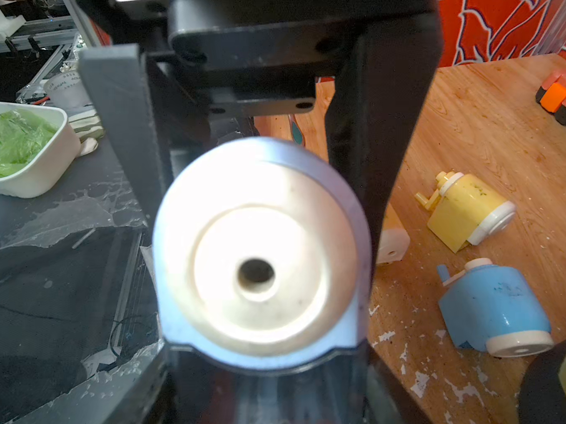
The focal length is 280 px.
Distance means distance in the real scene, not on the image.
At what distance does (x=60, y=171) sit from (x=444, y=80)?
0.794 m

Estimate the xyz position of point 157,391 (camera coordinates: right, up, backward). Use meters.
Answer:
(-0.033, -0.044, -0.074)

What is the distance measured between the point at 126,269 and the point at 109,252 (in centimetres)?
4.4

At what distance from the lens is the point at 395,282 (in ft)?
1.203

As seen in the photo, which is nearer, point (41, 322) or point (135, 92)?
point (135, 92)

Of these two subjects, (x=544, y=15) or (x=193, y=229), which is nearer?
(x=193, y=229)

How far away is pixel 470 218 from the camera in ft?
1.121

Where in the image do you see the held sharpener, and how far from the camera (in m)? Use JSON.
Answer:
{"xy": [258, 251], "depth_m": 0.060}

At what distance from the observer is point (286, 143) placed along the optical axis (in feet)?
0.206

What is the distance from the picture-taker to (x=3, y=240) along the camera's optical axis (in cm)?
41.0

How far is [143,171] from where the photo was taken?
79mm

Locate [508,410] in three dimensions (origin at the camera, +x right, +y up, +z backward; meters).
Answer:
(0.215, -0.178, -0.294)

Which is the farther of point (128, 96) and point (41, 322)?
point (41, 322)

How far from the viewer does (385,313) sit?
34.5 centimetres

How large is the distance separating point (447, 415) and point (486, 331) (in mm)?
88

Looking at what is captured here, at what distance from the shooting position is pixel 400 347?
1.065 feet

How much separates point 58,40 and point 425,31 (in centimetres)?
113.0

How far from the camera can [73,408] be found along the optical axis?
11.49 inches
